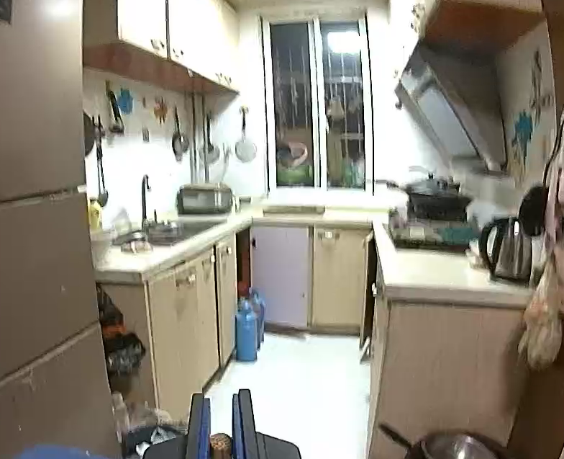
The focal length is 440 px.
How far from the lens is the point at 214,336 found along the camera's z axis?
2.177 m

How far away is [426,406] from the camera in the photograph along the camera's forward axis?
1337 mm

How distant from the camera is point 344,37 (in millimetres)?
3106

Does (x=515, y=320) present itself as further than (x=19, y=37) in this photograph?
Yes

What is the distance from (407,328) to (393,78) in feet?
6.907

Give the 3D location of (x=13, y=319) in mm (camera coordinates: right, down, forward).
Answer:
(-539, 171, 765)

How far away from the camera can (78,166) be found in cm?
97.5

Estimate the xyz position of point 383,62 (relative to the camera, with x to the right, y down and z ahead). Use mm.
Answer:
(765, -1224, 3038)

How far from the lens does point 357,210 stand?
3.013 metres

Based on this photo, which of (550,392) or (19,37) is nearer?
(19,37)

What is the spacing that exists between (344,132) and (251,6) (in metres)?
1.178

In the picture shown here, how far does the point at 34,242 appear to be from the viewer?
831mm

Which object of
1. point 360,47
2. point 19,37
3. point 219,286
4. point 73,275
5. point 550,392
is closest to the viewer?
point 19,37

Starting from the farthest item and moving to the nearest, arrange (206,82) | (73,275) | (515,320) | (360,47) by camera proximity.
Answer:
(360,47) > (206,82) > (515,320) > (73,275)

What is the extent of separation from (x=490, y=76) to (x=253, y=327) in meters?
1.848

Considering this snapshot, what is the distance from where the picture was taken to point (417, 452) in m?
1.161

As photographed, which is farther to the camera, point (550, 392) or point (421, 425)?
point (421, 425)

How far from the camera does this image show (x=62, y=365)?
2.960ft

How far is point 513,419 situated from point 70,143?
5.211ft

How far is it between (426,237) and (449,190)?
240 mm

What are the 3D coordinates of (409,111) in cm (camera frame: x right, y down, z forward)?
(90.2, -83.2, 295.0)

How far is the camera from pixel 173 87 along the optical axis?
271.3 centimetres

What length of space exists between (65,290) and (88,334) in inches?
5.74
